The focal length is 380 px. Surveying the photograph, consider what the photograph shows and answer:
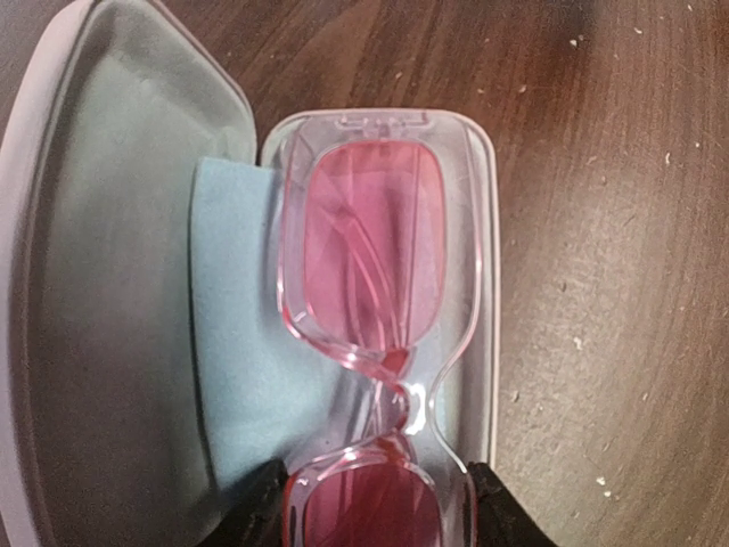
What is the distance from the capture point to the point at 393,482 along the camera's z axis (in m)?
0.084

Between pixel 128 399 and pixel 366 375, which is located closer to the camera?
pixel 128 399

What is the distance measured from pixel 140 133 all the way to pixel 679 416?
0.607ft

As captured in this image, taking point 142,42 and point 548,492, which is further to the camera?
point 548,492

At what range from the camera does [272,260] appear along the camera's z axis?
0.322ft

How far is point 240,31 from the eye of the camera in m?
0.131

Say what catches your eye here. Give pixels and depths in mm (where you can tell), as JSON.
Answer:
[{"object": "sunglasses", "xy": [371, 245], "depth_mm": 101}, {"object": "light blue cloth", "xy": [234, 342], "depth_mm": 89}, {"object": "lid", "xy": [104, 285], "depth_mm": 58}, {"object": "glasses case", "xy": [486, 285]}]

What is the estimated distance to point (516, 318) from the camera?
113mm

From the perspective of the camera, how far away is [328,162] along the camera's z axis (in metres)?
0.107

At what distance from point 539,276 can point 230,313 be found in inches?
3.61

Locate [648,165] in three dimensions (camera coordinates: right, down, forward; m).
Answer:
(0.105, -0.046, 0.117)

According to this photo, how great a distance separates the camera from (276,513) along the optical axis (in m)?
0.067

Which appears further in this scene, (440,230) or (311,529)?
(440,230)

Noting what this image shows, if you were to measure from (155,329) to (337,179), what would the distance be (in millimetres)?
63

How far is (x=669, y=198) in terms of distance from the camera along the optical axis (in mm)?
115

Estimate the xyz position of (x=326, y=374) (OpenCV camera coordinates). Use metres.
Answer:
(-0.012, 0.023, 0.097)

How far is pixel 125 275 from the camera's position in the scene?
0.209 ft
